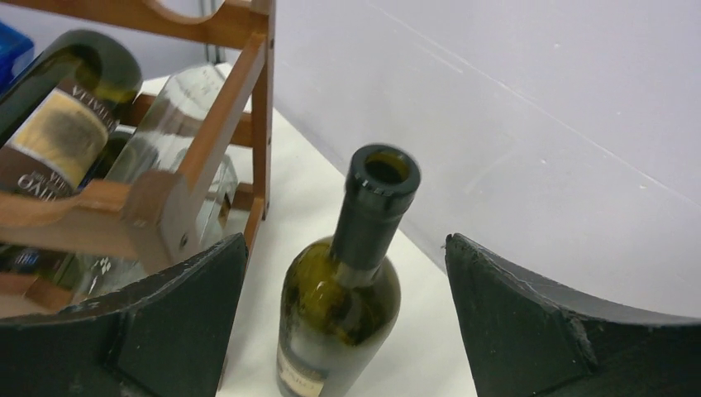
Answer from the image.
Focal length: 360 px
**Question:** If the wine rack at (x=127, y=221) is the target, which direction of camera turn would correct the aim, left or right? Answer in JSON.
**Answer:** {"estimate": "left"}

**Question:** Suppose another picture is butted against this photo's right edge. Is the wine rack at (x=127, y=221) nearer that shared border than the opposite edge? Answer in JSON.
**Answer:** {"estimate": "no"}

